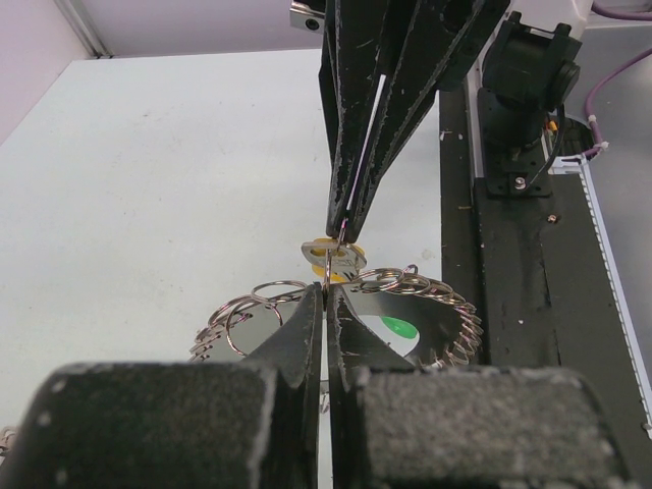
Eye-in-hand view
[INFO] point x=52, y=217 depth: 54.0 centimeters
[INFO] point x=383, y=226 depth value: 46.1 centimeters
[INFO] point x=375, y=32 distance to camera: 11.6 centimeters
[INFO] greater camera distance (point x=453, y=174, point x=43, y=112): Point x=43, y=112
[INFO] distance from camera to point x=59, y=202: 55.5 centimeters
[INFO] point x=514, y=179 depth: 45.7 centimeters
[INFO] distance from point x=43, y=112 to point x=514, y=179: 76.1 centimeters
